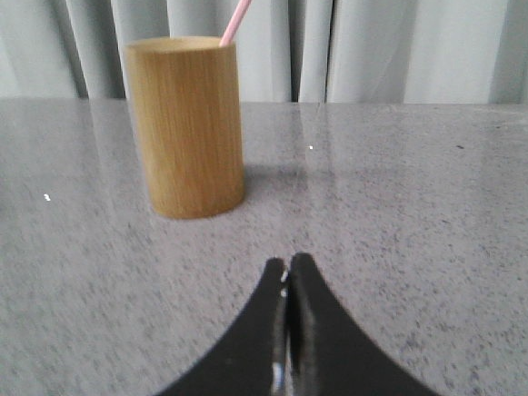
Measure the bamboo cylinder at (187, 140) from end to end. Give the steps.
Physical span ≈ 14.7 cm
Edges: (179, 37), (194, 217)
Span in the image = sqrt((194 - 179)^2 + (217 - 37)^2) = 181 px
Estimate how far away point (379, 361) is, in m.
0.068
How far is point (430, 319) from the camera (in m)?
0.244
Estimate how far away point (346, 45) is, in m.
0.643
